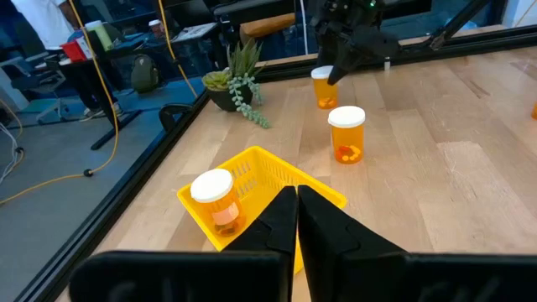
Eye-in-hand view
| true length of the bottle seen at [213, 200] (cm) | 7.4 |
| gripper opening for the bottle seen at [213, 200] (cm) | 3.7 |
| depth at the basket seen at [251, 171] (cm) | 34.9 |
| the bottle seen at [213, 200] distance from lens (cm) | 27.0 |
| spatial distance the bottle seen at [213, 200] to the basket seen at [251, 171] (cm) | 8.8 |
